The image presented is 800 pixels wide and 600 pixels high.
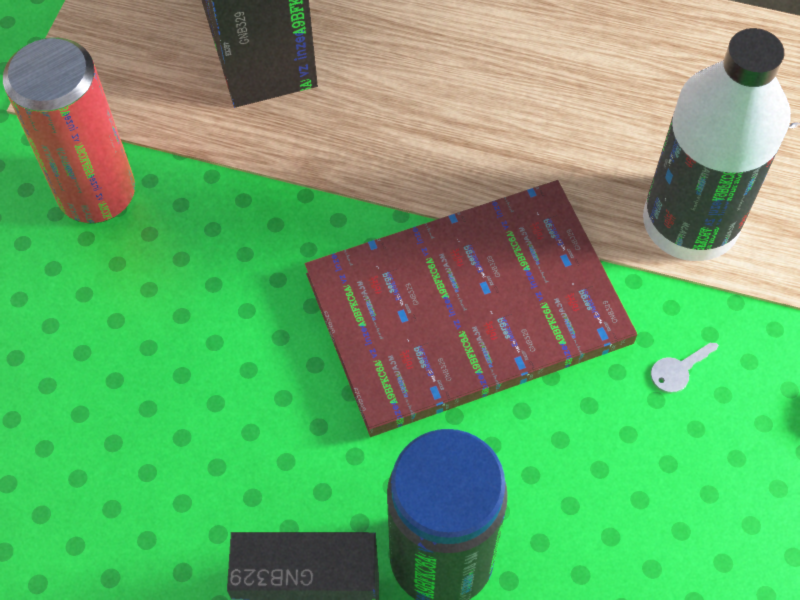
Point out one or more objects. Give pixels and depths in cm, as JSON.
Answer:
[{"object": "can", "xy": [70, 128], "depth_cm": 75.0}, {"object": "jar", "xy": [445, 515], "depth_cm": 61.5}]

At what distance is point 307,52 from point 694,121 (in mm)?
274

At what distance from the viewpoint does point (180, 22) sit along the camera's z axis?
922 mm

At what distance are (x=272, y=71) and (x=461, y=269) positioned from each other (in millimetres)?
192

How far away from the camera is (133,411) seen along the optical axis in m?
0.785

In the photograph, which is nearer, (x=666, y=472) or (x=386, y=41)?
(x=666, y=472)

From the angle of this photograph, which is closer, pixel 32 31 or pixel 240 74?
pixel 240 74

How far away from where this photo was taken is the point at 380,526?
751 millimetres

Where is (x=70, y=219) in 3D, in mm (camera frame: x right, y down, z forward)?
(-219, -54, 849)

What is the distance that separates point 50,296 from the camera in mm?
823

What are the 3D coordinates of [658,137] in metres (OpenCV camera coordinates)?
(0.177, -0.111, 0.873)

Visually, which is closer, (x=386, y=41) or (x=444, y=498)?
(x=444, y=498)

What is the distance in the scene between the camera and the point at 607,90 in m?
0.892

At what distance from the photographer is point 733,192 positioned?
0.755m

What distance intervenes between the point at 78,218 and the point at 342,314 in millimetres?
191

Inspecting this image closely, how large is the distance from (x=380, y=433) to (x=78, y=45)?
0.292m

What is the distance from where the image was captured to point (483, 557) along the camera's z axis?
2.159 feet

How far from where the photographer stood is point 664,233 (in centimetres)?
81.7
